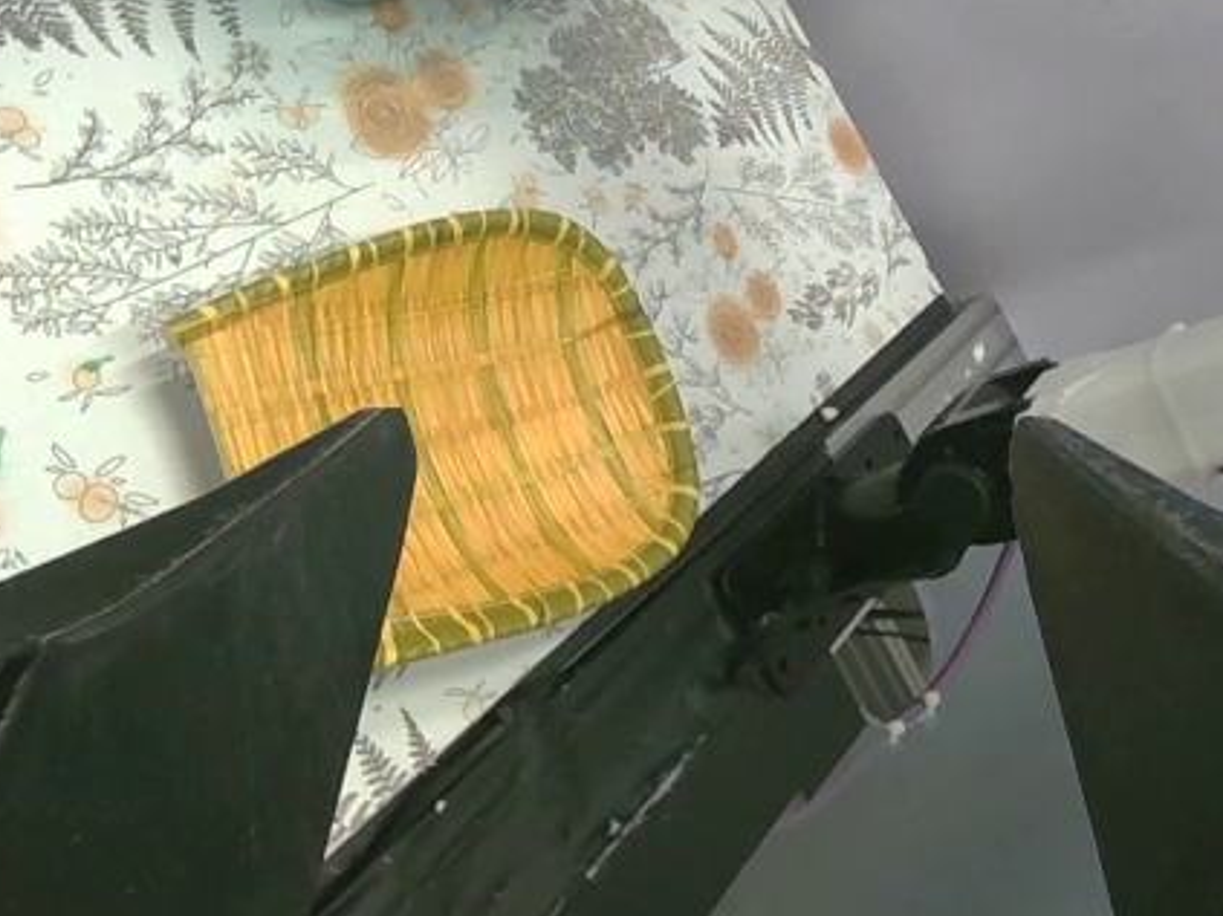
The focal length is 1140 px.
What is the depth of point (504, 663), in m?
0.447
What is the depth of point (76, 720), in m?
0.075
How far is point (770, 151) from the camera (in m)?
0.708
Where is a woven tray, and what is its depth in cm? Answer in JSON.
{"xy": [492, 322], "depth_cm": 48.8}
